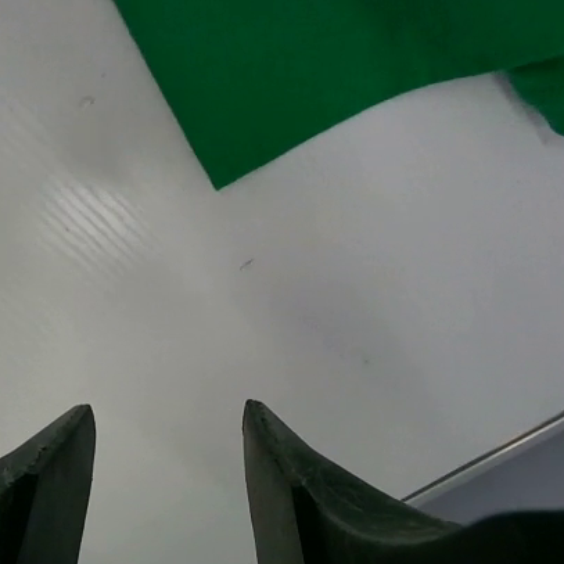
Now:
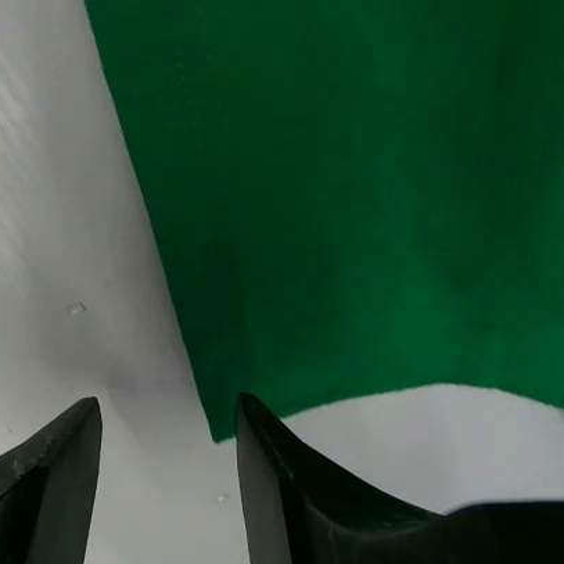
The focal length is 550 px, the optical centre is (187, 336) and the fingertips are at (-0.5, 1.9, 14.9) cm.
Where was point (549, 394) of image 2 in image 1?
[467, 63]
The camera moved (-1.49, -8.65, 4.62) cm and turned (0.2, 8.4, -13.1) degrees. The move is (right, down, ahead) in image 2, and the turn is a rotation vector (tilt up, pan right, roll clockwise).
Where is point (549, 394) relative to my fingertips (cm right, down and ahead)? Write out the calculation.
Same point in image 1: (467, 63)
Lens distortion: small
With the camera's turn undone = (467, 63) rotated by (-0.2, -8.4, 13.1) degrees = (421, 140)
Shift in y = 140 - 394 = -254 px
Pixels from centre = 140 - 336 = -196 px
Depth = (focal length * move down - pixels from centre * move ahead) / shift = (550 * (-8.65) - (-196) * 4.62) / (-254) = (-4757.5 - (-905.52)) / (-254) = -3851.98 / (-254) = 15.2 cm
Right of the camera ~ 10.2 cm
Down from the camera ~ 1.6 cm
Offset = (right, down, depth) - fingertips = (10.2, 1.6, 15.2) - (-0.5, 1.9, 14.9) = (10.7, -0.3, 0.3) cm
Is that point where the fingertips would close? no
